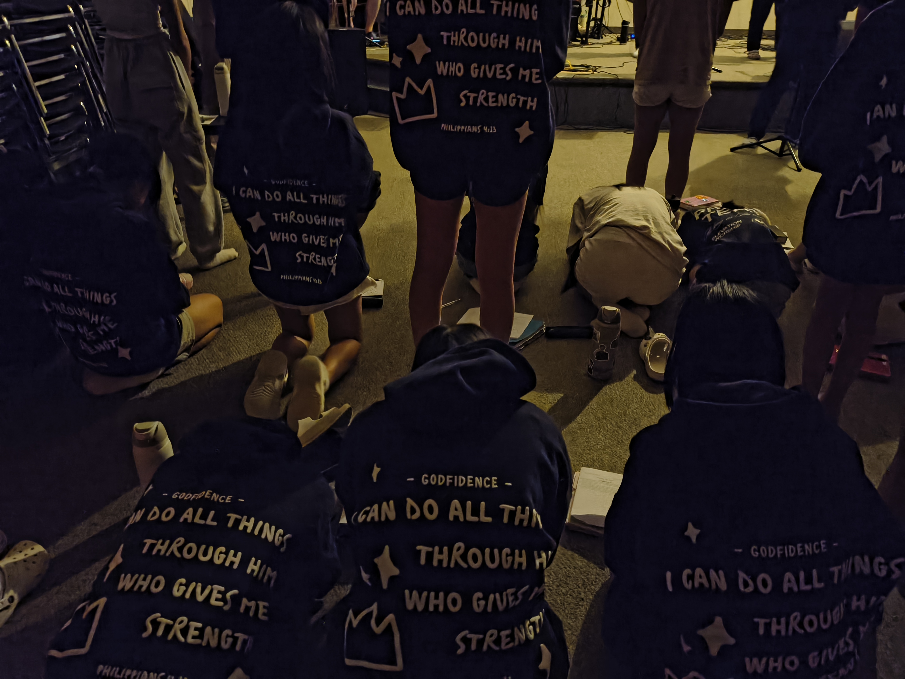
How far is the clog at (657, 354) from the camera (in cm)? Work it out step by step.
Edges: (662, 332), (651, 378)
Physical size ≈ 16.9 cm
Size in pixels = √((662 - 651)² + (378 - 332)²) = 47 px
Focal length ≈ 650 px
Depth = focal length × physical size / size in pixels = 650 × 16.9 / 47 = 233.7 cm
